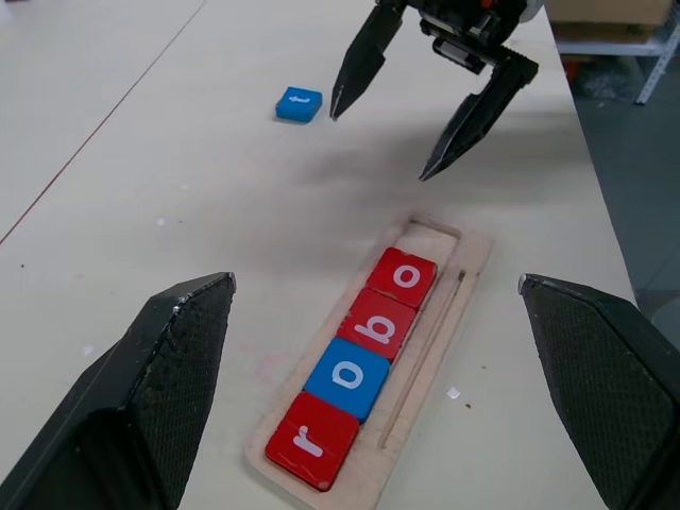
The wooden tray at (459, 265) doesn't move. Which way, right or left, does the blue block at (299, 102) need to travel in the image to reach it? Right.
Vertically in the frame, which direction is the blue block at (299, 102) from the wooden tray at (459, 265): down or up? Up.
Is the blue block at (299, 102) more than 0.061 m in width? No.
